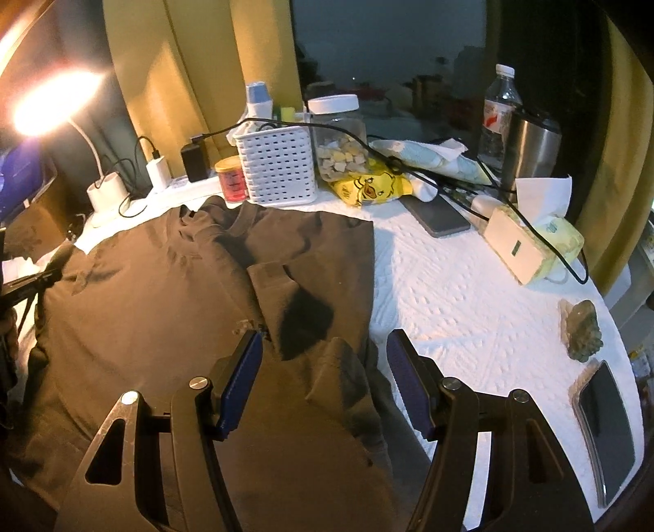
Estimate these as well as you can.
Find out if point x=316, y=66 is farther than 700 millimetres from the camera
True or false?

False.

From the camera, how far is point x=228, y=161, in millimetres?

350 millimetres.

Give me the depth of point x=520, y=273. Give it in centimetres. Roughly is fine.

21 centimetres.

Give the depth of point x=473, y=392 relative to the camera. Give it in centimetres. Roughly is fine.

7 centimetres.

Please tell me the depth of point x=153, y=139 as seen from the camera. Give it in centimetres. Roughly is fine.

34 centimetres.

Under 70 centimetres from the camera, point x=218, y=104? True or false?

True.

